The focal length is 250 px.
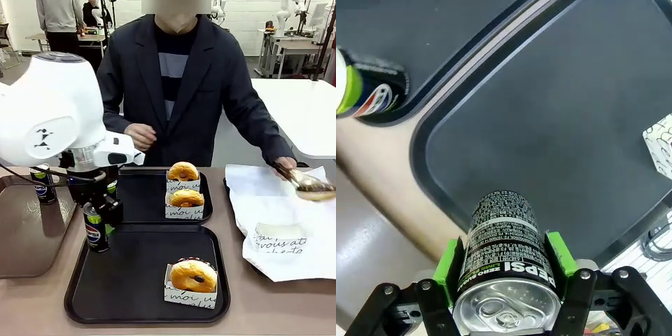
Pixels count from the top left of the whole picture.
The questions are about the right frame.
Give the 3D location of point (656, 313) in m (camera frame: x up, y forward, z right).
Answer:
(-0.051, 0.067, 0.055)

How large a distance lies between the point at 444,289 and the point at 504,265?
0.027 meters

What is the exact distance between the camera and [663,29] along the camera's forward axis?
0.703 ft

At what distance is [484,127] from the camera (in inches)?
9.75

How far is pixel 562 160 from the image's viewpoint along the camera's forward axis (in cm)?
25.7

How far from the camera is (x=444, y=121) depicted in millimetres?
245

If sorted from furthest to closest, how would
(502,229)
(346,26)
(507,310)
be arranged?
1. (346,26)
2. (502,229)
3. (507,310)

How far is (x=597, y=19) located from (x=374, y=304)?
0.286 metres

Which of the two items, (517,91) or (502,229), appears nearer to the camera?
(502,229)

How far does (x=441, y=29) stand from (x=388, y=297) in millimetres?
233

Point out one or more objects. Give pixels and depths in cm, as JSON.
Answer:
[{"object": "upright black Pepsi can", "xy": [503, 230], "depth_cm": 12.4}]

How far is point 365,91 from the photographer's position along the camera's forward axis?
15.1 cm

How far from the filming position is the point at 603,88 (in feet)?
0.776

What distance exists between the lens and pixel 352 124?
246 millimetres

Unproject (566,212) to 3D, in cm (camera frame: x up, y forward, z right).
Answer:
(-4.9, 27.4, 7.0)

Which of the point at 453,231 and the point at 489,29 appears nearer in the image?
the point at 489,29

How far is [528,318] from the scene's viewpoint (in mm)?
96

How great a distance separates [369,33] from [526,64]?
17.0cm
